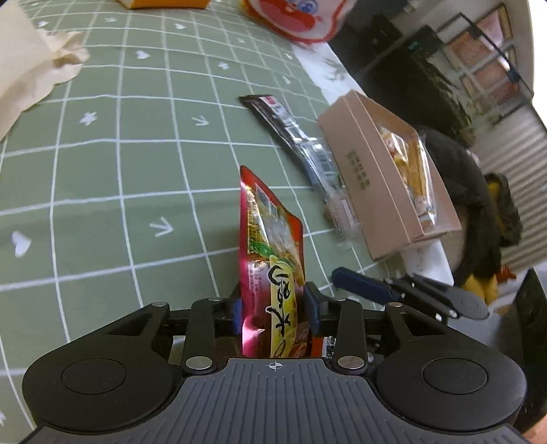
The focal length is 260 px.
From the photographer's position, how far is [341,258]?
24.1 cm

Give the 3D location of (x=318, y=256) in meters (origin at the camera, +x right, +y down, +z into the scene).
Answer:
(0.040, 0.031, 0.225)

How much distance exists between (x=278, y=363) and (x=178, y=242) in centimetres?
12.1

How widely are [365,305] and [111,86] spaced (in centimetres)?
31.9

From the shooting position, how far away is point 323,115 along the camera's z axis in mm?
324

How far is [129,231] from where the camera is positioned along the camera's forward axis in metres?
0.145

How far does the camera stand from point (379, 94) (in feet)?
6.466

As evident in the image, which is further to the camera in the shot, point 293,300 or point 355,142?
point 355,142

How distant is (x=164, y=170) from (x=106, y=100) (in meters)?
0.089

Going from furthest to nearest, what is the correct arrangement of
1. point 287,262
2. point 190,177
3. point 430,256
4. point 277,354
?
point 430,256, point 190,177, point 287,262, point 277,354

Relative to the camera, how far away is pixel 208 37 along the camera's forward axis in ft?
0.933

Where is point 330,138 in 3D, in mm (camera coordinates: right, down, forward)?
(74, -109, 315)

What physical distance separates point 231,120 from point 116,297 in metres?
0.188

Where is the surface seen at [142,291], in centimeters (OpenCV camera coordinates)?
(-7.8, 4.1, 13.5)

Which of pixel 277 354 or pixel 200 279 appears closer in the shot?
pixel 277 354

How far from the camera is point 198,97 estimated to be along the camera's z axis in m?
0.225

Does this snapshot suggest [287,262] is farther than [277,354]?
Yes

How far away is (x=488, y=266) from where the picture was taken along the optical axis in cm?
143.5

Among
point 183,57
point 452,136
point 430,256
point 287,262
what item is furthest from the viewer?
point 452,136

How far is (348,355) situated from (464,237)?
0.734 m

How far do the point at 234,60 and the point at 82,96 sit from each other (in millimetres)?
205

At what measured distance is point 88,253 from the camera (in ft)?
0.407

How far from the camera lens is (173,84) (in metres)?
0.214
